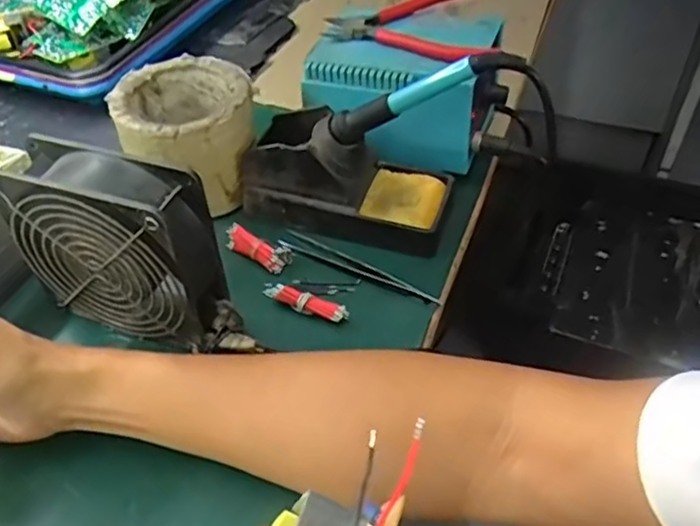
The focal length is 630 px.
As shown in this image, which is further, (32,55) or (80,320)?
(32,55)

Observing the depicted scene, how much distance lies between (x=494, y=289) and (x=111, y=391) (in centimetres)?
86.4

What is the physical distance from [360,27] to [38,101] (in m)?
0.335

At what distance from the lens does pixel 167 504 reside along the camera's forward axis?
341 mm

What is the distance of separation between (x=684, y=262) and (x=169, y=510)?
1213mm

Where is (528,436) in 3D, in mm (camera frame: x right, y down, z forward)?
(82, 80, 291)

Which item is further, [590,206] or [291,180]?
[590,206]

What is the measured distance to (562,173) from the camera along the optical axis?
1.300 m

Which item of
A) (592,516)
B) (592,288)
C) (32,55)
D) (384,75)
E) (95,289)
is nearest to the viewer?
(592,516)

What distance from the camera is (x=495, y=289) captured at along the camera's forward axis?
110.4cm

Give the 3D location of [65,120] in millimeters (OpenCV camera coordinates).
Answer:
(-266, -133, 594)

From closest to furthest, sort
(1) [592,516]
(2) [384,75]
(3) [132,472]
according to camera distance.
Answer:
(1) [592,516] → (3) [132,472] → (2) [384,75]

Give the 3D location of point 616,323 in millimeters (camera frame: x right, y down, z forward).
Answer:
(441, 101, 1050)

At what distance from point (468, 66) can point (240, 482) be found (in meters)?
0.271

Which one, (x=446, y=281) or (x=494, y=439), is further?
(x=446, y=281)

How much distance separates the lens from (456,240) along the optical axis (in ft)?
1.558

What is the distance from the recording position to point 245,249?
460 mm

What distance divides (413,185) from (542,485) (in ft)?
0.847

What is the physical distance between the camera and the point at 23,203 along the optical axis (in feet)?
1.169

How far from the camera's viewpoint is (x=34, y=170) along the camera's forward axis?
0.383 meters

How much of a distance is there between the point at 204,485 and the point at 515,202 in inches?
46.54

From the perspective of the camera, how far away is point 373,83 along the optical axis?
1.589 ft

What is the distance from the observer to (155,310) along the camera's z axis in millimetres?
383
